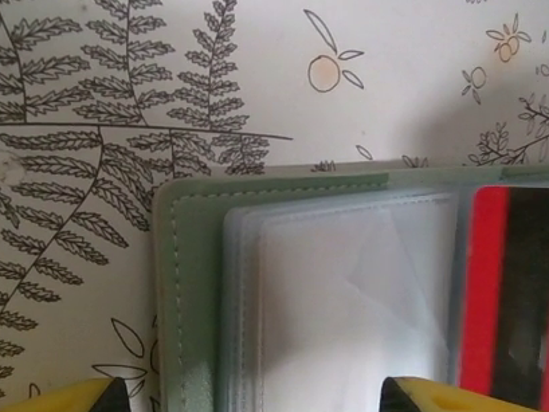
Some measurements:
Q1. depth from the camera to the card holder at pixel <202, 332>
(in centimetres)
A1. 10 cm.

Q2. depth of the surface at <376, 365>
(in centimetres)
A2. 13 cm.

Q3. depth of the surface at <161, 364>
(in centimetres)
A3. 10 cm.

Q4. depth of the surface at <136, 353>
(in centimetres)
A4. 10 cm.

